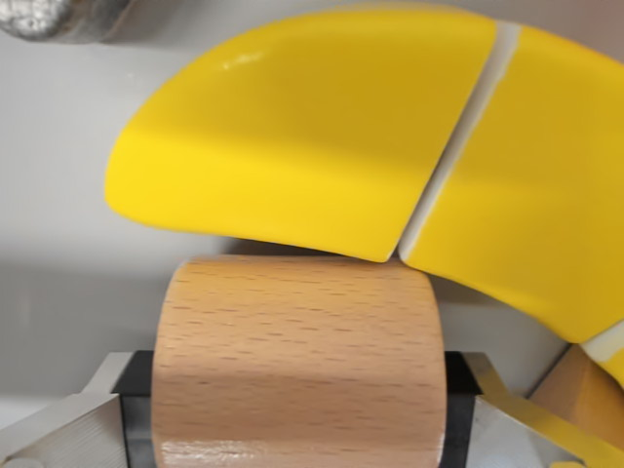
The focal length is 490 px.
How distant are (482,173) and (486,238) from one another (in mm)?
11

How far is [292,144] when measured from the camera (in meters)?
0.074

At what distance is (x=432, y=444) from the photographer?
8.3 cm

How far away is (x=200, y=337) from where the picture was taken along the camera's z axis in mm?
84

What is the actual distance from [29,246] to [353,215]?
74mm

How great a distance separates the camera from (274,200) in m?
0.079

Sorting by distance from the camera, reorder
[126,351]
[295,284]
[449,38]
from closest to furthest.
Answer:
[449,38]
[295,284]
[126,351]

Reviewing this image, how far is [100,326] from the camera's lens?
0.372 ft

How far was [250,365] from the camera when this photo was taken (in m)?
0.082

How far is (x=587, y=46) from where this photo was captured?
97mm

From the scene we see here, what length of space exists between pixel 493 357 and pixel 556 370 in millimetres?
14

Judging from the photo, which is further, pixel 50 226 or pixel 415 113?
pixel 50 226

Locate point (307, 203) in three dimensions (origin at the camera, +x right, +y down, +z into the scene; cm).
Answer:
(-0.2, -0.5, 7.9)

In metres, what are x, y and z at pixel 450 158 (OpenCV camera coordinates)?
(0.020, -0.011, 0.073)

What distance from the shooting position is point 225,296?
0.290 feet

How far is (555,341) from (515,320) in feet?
0.038

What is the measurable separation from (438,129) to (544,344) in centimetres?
7.3

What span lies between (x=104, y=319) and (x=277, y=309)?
0.049m

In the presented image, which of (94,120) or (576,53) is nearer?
(576,53)

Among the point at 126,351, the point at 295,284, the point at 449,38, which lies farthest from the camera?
the point at 126,351

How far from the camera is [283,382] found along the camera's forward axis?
0.268ft

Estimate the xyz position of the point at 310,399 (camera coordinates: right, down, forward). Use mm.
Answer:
(-1, 27, 82)
